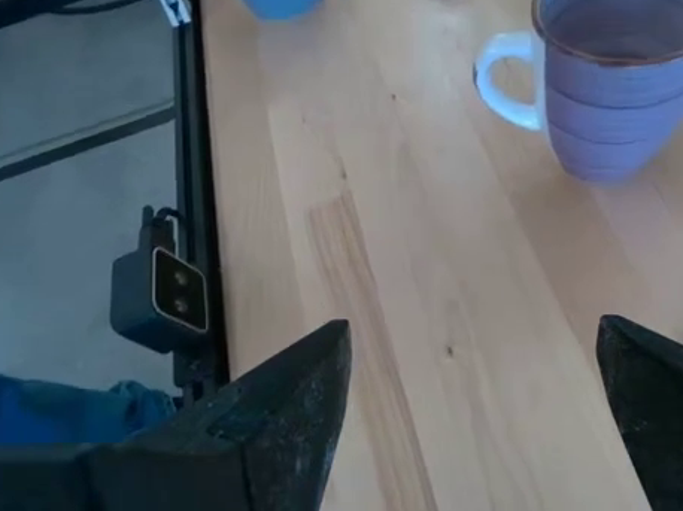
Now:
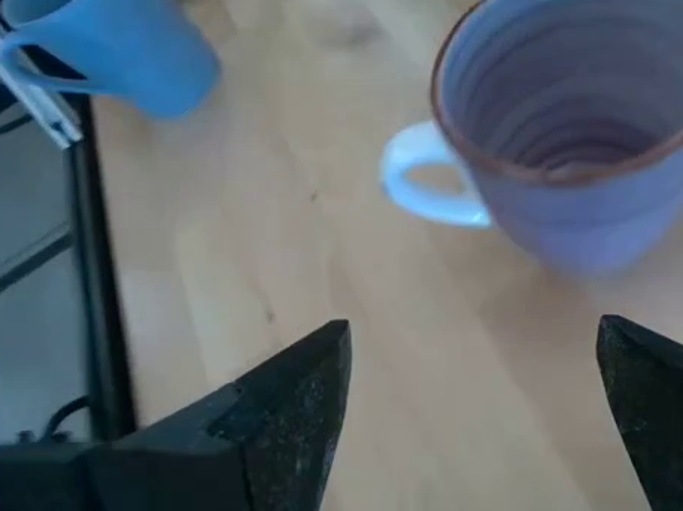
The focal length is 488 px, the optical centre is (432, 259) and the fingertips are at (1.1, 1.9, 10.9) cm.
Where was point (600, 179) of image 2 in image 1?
[632, 67]
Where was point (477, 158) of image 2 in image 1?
[551, 42]
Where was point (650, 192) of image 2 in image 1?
[667, 90]
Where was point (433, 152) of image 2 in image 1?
[517, 49]
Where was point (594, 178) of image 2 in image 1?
[628, 65]
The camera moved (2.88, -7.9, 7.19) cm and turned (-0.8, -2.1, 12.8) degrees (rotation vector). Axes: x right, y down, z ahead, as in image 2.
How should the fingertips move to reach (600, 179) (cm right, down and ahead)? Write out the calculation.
Match in image 1: (632, 67)
Lens distortion: small
With the camera's turn undone = (632, 67) rotated by (0.8, 2.1, -12.8) degrees = (605, 14)
Disparity in y = 14 - 179 = -165 px
Pixels from centre = 14 - 259 = -245 px
Depth = (focal length * move down - pixels from centre * move ahead) / disparity = (488 * (-7.9) - (-245) * 7.19) / (-165) = (-3855.2 - (-1761.55)) / (-165) = -2093.65 / (-165) = 12.7 cm
Right of the camera = (x - centre x) * depth / focal length = (600 - 432) * 12.7 / 488 = 4.4 cm
Down from the camera = (y - centre y) * depth / focal length = (179 - 259) * 12.7 / 488 = -2.1 cm
Offset = (right, down, depth) - fingertips = (4.4, -2.1, 12.7) - (1.1, 1.9, 10.9) = (3.3, -4.0, 1.8) cm
Would the fingertips close on that exact spot? no
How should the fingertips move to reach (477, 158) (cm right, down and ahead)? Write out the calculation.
Match in image 1: (551, 42)
Lens distortion: small
With the camera's turn undone = (551, 42) rotated by (0.8, 2.1, -12.8) degrees = (518, 9)
Disparity in y = 9 - 158 = -149 px
Pixels from centre = 9 - 259 = -250 px
Depth = (focal length * move down - pixels from centre * move ahead) / disparity = (488 * (-7.9) - (-250) * 7.19) / (-149) = (-3855.2 - (-1797.5)) / (-149) = -2057.7 / (-149) = 13.8 cm
Right of the camera = (x - centre x) * depth / focal length = (477 - 432) * 13.8 / 488 = 1.3 cm
Down from the camera = (y - centre y) * depth / focal length = (158 - 259) * 13.8 / 488 = -2.9 cm
Offset = (right, down, depth) - fingertips = (1.3, -2.9, 13.8) - (1.1, 1.9, 10.9) = (0.2, -4.8, 2.9) cm
Would the fingertips close on that exact spot? no
